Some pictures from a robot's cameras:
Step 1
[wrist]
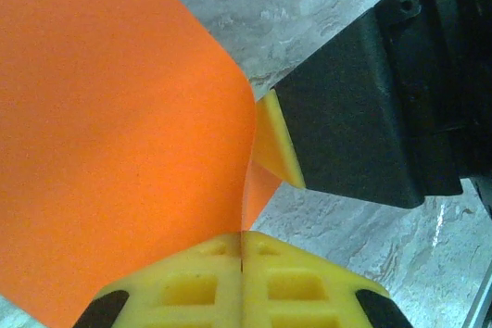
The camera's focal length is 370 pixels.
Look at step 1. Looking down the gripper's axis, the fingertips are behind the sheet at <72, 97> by 44 mm.
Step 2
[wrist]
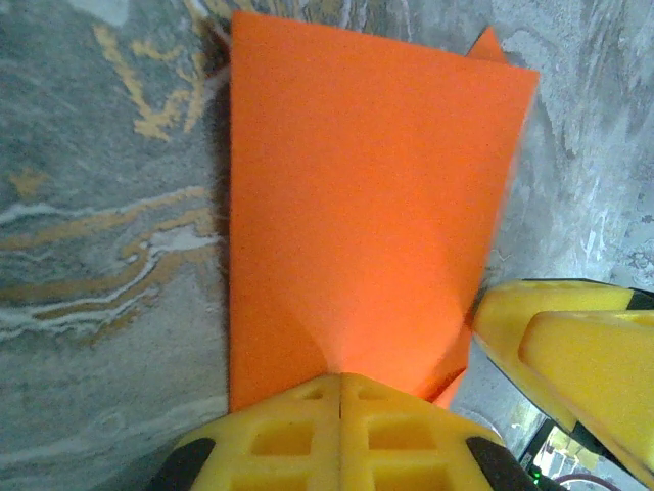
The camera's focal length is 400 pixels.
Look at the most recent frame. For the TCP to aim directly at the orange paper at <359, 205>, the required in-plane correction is 4 mm to the right and 45 mm up.
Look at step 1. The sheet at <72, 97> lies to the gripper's left.
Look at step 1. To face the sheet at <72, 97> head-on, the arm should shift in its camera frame up.
